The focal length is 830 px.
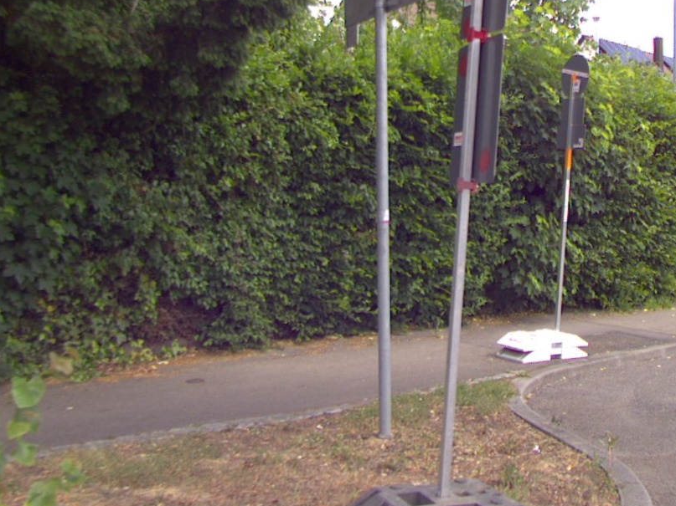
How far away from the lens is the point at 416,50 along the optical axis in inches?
406

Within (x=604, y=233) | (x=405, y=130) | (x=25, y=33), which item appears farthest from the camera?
(x=604, y=233)

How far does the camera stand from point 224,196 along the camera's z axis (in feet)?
27.1

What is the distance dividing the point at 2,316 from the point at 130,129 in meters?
1.81

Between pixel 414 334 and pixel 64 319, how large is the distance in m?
3.61

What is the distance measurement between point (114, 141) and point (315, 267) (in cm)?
249

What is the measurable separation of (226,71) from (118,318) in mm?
2454

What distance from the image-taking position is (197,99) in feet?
24.5

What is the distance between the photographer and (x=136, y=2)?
718 centimetres

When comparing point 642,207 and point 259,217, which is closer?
point 259,217

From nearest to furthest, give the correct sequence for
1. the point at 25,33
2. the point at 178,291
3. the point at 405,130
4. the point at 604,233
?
the point at 25,33
the point at 178,291
the point at 405,130
the point at 604,233

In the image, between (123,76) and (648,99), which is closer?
(123,76)

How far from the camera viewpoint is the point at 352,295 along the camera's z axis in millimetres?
9097

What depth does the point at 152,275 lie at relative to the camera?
791cm

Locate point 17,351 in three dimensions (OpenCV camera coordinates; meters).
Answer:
(-2.61, 0.77, 7.24)

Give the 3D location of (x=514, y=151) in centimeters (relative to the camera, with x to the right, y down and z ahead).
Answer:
(216, -119, 994)

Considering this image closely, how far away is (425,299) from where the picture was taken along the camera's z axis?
9.59m

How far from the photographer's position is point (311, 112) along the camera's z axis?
328 inches

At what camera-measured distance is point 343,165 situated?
337 inches

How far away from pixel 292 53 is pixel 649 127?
543 centimetres

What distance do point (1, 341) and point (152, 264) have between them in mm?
1572

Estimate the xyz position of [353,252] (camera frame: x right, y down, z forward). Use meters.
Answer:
(0.19, -0.01, 8.88)

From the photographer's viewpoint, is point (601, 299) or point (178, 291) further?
point (601, 299)
